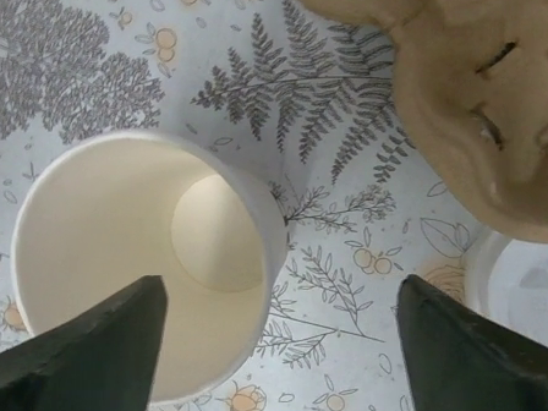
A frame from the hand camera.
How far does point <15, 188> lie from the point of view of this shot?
29.8cm

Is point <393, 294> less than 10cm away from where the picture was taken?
no

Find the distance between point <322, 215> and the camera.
26.5cm

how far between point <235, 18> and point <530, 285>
19.1cm

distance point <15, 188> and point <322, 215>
17.3cm

